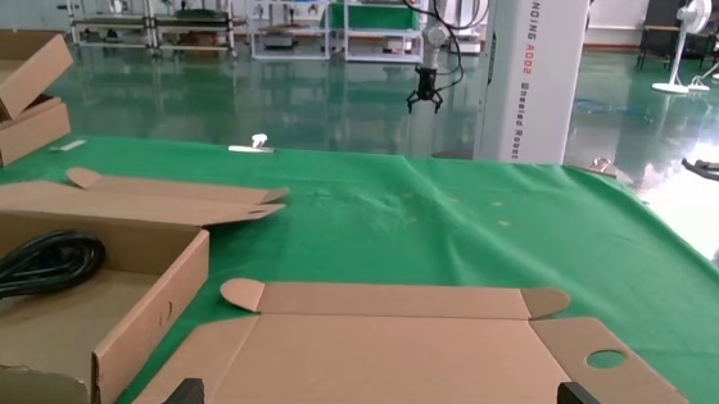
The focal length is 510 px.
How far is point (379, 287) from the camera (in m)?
0.457
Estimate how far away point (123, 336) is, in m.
0.322
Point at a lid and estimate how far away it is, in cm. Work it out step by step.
Position in the image: (401, 371)
Edge pixels: (177, 349), (663, 377)
Size in the image = √((663 - 177)² + (377 - 349)²) = 487 px
Real size ≈ 34.3 cm
Depth = focal length · real size / size in the image = 510 · 34.3 / 487 = 35.9 cm
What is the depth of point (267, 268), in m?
0.489
